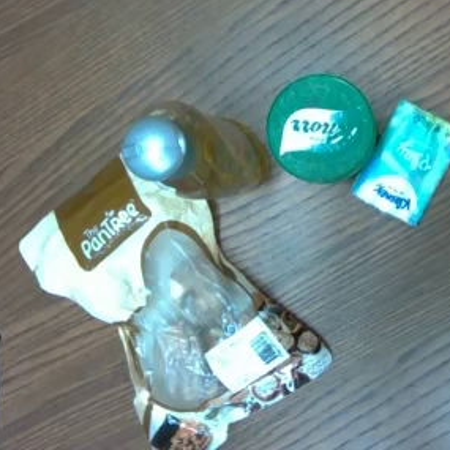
Q: How wide is the green-lidded jar at (x=322, y=125) where the fingers would close on it?
A: That'd be about 63 mm.
Q: Which one is closer to the lens, the green-lidded jar at (x=322, y=125) or the teal wipes packet at (x=400, y=179), in this image?
A: Going with the green-lidded jar.
Q: What is the distance between the teal wipes packet at (x=400, y=179) and the green-lidded jar at (x=322, y=125), measured point to point?
A: ~85 mm
